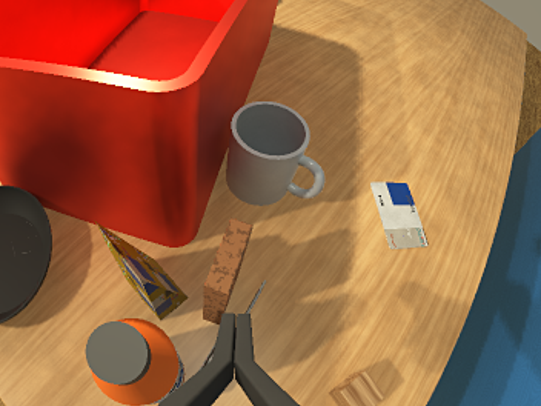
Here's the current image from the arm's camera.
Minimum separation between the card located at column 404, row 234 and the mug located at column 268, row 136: 8.8 cm
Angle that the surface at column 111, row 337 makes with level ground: 0 degrees
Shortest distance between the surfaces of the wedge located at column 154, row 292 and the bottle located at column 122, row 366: 1.9 cm
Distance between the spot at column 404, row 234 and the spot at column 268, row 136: 18.5 cm
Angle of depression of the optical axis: 57 degrees
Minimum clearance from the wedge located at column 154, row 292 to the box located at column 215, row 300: 1.8 cm
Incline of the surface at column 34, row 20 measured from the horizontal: 90 degrees
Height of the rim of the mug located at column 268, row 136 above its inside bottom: 7.5 cm
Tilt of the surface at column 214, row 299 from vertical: 0 degrees
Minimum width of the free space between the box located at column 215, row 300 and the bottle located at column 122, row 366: 3.7 cm
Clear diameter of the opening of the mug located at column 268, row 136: 6.4 cm
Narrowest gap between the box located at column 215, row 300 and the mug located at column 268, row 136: 7.4 cm
